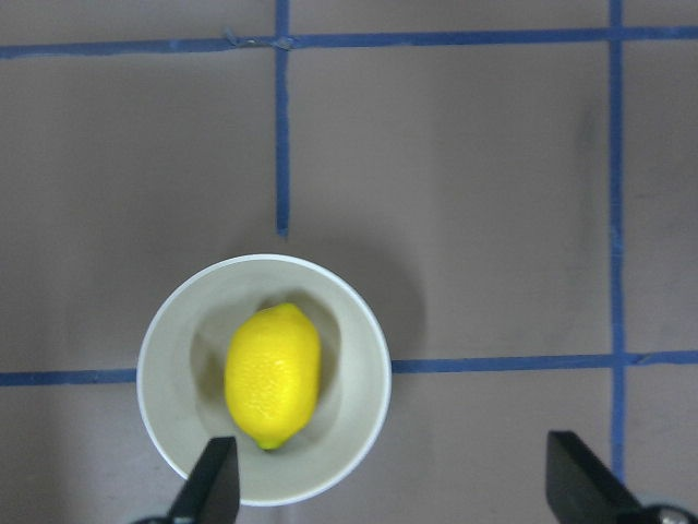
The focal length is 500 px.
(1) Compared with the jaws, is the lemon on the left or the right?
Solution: left
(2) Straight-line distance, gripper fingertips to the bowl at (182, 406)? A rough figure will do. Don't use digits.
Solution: twenty-one centimetres
